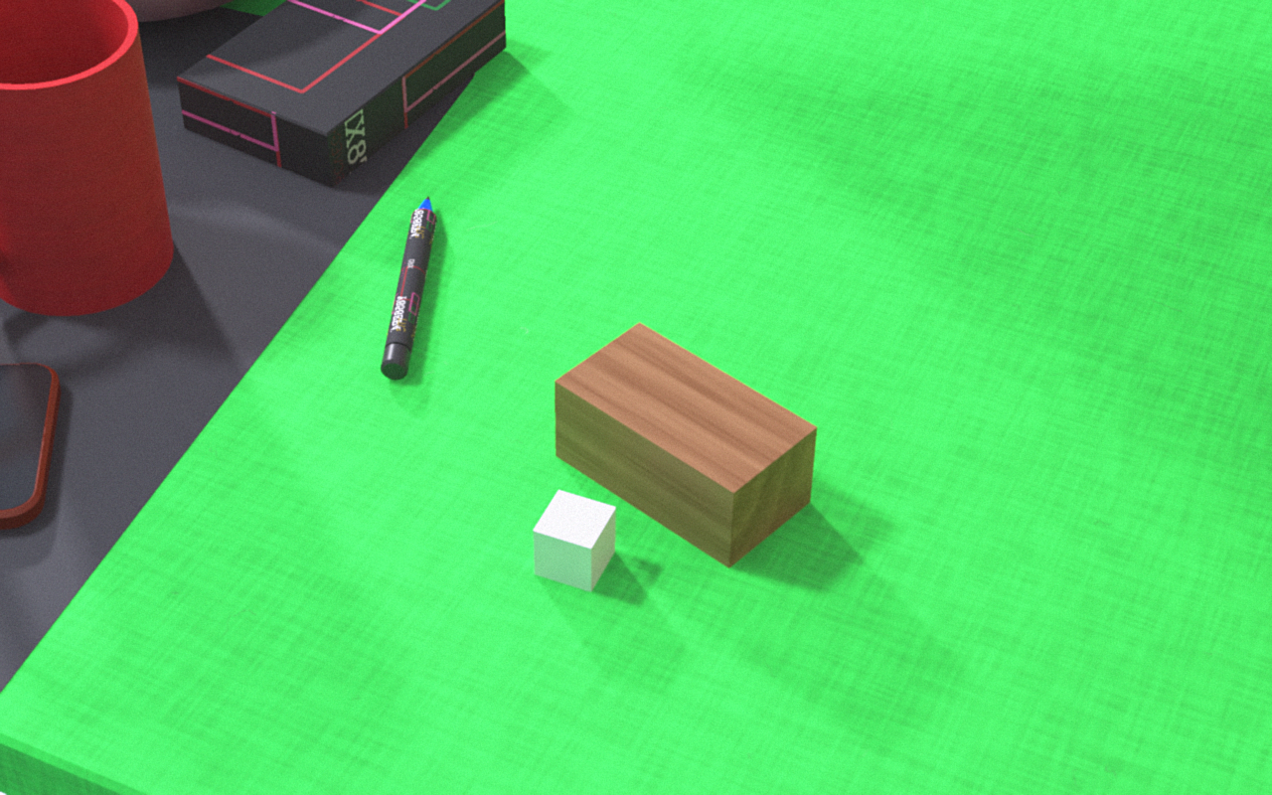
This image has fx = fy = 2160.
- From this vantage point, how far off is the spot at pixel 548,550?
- 0.660 m
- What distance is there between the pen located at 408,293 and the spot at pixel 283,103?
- 0.109 m
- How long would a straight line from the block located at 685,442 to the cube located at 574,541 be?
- 0.047 m
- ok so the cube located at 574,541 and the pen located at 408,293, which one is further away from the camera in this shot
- the pen
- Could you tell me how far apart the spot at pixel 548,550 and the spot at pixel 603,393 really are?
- 0.056 m
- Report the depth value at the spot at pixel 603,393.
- 0.685 m
